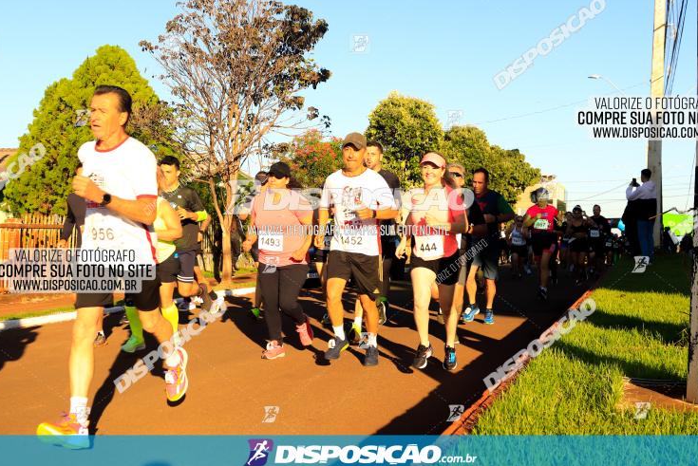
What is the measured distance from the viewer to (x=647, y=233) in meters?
14.2

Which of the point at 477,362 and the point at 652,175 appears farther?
the point at 652,175

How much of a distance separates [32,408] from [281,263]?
2920 mm

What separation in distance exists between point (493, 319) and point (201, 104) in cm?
1140

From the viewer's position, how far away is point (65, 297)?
48.9 feet

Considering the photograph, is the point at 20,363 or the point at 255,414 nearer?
the point at 255,414

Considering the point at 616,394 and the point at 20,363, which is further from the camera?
the point at 20,363

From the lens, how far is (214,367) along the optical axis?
6.96m

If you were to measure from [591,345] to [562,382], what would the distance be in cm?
172

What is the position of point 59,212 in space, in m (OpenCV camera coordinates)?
(-8.46, -0.62, 20.11)

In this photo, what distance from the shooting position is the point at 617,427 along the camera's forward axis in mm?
3956

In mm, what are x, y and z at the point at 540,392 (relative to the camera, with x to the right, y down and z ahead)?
(1341, 1113, 4786)

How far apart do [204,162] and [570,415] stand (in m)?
16.7

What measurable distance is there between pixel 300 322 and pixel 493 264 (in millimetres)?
3819

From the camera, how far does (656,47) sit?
24.8m

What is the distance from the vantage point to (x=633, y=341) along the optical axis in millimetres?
6887

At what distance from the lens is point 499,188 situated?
6985 centimetres

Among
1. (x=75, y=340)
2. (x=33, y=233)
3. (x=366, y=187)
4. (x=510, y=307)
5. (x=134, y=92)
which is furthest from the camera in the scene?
(x=134, y=92)

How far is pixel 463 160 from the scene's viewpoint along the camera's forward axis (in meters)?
65.3

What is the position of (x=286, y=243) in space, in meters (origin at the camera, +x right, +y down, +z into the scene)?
(-0.68, 0.11, 7.50)

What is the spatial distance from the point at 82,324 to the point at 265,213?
3.57 m

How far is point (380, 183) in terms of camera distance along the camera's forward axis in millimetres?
7168

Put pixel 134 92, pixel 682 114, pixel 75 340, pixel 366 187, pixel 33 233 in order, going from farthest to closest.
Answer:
pixel 134 92
pixel 33 233
pixel 366 187
pixel 682 114
pixel 75 340
